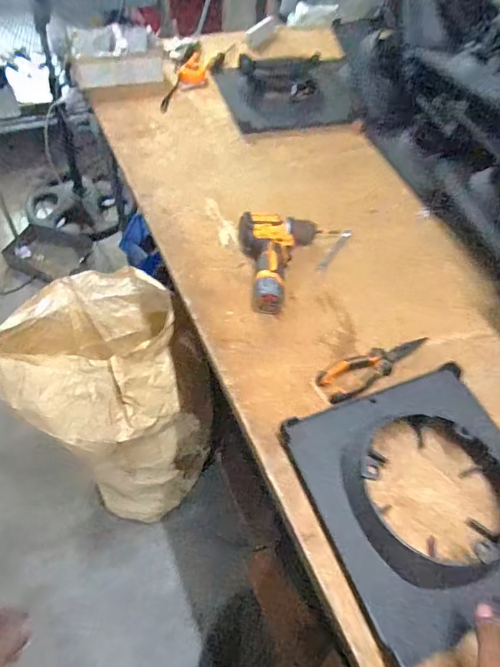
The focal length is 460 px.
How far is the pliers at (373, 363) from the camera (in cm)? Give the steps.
Opposite edges: (321, 389), (426, 337)
Actual size across the line of sight ≈ 18.4 cm
Size in the image = √((426 − 321)² + (389 − 337)²) = 117 px
Depth = focal length × actual size / size in the image = 460 × 18.4 / 117 = 72.3 cm
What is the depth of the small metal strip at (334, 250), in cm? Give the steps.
Opposite edges: (349, 230), (318, 269)
Actual size across the line of sight ≈ 9.6 cm
Size in the image = √((349 − 318)² + (269 − 230)²) = 50 px
Depth = focal length × actual size / size in the image = 460 × 9.6 / 50 = 88.3 cm
